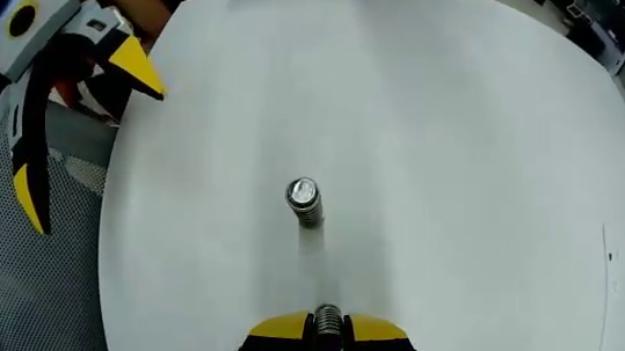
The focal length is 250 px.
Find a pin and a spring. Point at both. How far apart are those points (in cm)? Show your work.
Pin: pixel (304, 202), depth ~ 10.6 cm
Spring: pixel (326, 334), depth ~ 10.1 cm
Difference across the image ~ 6.0 cm
Depth difference = 10.6 - 10.1 = 0.5 cm
Straight-line distance = sqrt(difference across the image**2 + depth difference**2) = sqrt(6.0**2 + 0.5**2) = 6.0 cm
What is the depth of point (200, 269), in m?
0.156
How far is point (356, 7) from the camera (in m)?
0.223
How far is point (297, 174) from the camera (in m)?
0.171
